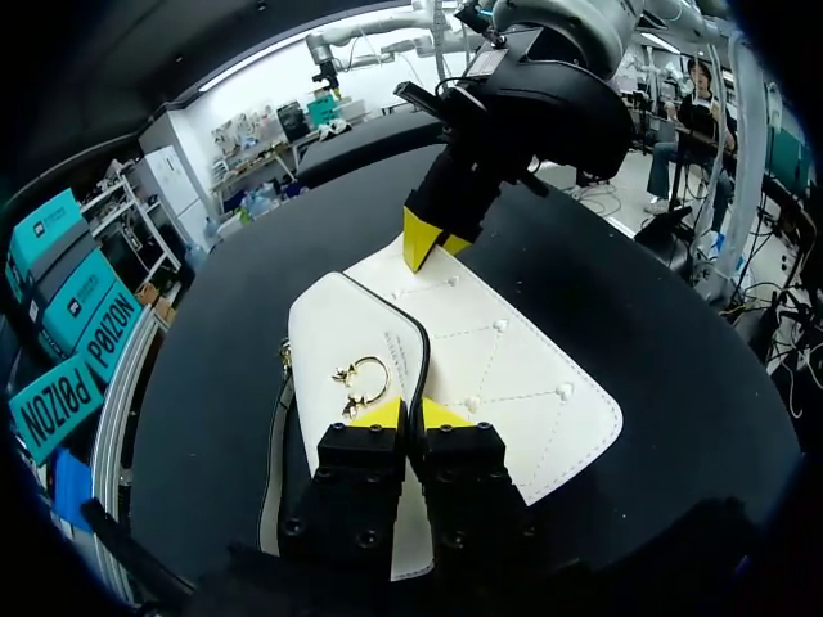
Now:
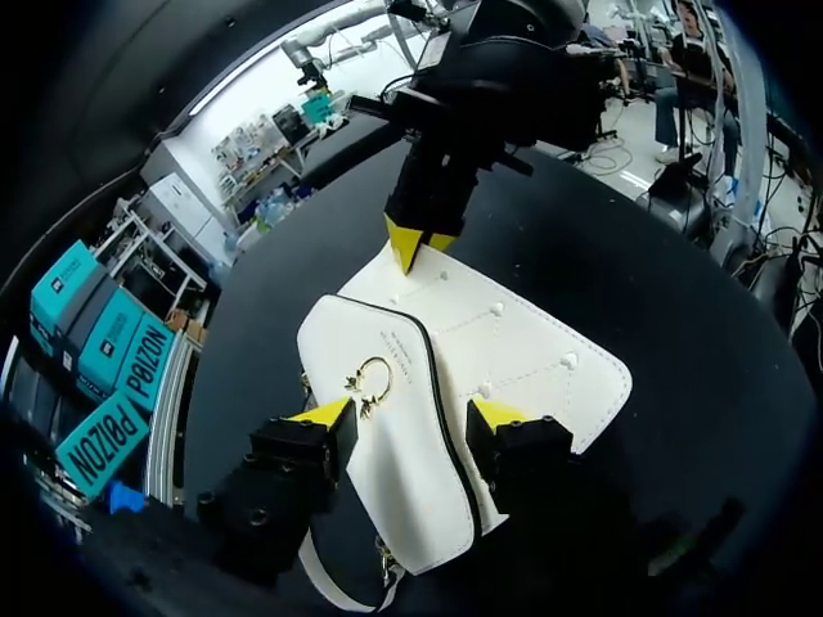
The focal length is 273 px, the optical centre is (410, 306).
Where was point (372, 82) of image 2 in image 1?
[380, 93]
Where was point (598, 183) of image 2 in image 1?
[598, 218]
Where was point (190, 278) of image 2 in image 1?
[166, 256]
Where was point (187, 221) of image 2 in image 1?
[173, 198]
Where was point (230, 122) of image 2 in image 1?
[236, 107]
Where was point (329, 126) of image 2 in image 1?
[332, 129]
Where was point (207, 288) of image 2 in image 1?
[181, 270]
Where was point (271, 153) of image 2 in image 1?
[268, 147]
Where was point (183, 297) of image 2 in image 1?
[156, 274]
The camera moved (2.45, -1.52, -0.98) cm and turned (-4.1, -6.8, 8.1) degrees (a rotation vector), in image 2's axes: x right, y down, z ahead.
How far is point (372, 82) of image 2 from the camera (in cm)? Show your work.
In image 1: (380, 93)
Lens distortion: too large to triangulate
Estimated depth: about 335.0 cm
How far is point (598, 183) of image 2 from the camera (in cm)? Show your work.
In image 1: (598, 218)
Lens distortion: too large to triangulate
Estimated depth: about 22.2 cm
